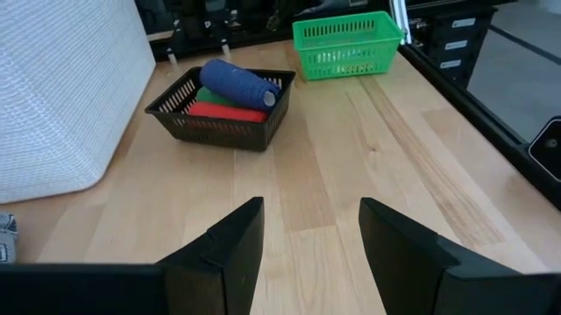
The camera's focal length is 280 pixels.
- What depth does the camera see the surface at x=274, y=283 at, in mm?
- 223 mm
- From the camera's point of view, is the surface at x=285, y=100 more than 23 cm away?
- Yes
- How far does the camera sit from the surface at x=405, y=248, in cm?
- 7.2 cm
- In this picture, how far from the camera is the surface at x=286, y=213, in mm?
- 269 mm
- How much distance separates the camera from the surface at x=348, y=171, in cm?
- 29.8 cm
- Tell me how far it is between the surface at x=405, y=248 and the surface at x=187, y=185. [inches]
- 10.8 in
